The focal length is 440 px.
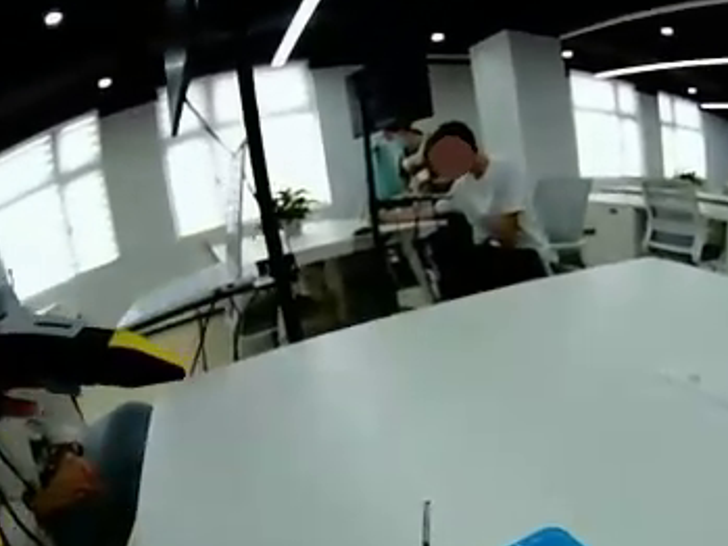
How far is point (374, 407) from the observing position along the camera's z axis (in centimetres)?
45.9

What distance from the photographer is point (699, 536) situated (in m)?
0.19

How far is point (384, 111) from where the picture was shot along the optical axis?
1828mm

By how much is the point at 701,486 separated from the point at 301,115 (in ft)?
14.52

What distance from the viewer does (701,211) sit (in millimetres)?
2115

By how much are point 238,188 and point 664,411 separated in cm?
71.7

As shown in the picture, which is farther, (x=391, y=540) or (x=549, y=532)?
(x=391, y=540)

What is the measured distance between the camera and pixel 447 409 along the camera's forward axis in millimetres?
428

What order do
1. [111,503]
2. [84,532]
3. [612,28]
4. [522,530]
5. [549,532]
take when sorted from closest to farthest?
1. [549,532]
2. [522,530]
3. [84,532]
4. [111,503]
5. [612,28]

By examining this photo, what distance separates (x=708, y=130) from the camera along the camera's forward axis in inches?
200.43

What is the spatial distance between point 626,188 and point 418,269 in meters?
3.70

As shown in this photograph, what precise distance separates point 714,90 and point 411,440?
21.649ft

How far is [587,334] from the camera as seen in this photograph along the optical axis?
55.6cm

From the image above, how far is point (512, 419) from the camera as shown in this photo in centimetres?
38.6

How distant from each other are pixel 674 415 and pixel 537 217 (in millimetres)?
1914

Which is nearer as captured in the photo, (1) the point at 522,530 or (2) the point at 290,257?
(1) the point at 522,530

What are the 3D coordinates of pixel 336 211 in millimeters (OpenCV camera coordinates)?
(-277, -623, 4410)

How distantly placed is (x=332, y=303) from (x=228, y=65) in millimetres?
2788

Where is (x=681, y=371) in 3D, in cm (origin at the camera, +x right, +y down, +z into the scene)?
(36.9, 9.9, 40.9)

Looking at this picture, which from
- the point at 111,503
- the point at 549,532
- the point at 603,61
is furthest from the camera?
the point at 603,61

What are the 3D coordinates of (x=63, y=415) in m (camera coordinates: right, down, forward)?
(-0.715, 0.277, 0.819)

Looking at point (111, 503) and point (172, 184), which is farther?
point (172, 184)

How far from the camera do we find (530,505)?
0.27m
